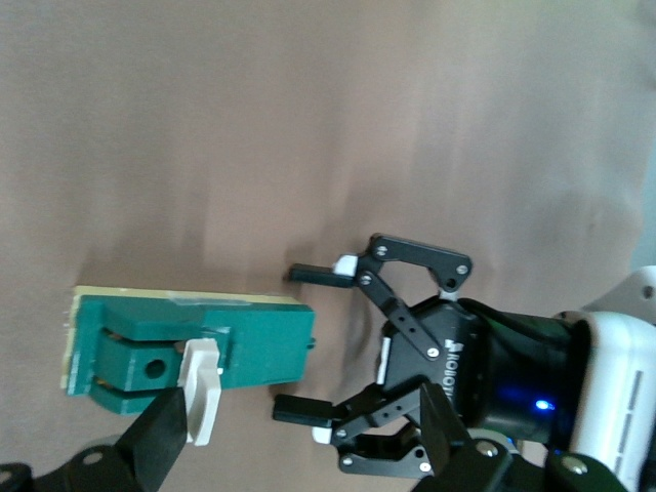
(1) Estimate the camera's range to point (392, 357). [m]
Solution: The depth is 0.239 metres.
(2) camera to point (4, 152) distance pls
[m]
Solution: Somewhere near 0.162 metres.
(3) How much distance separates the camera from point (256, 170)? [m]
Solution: Approximately 0.227 metres.
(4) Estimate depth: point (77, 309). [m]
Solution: Maybe 0.175 metres.
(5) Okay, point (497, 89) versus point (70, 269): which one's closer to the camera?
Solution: Should be point (70, 269).
